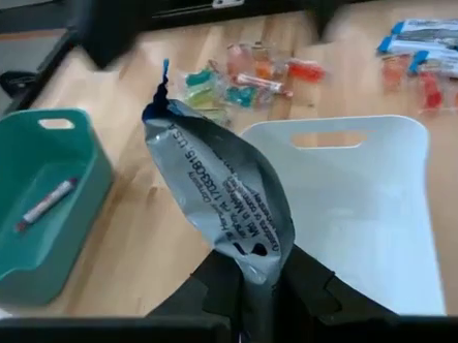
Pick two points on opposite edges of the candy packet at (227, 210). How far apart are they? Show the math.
True span: about 2.2 cm
Endpoints: (195, 226), (281, 185)
Span in the image = sqrt((281 - 195)^2 + (226 - 185)^2) = 95 px
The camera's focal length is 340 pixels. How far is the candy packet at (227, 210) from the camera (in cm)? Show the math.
Distance from the camera = focal length * true span / span in the image = 340 * 2.2 / 95 = 7.9 cm
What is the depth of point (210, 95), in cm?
43.3
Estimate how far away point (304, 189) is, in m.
0.311
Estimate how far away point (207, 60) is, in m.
0.486
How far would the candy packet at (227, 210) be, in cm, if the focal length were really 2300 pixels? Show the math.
Distance from the camera = focal length * true span / span in the image = 2300 * 2.2 / 95 = 53.3 cm
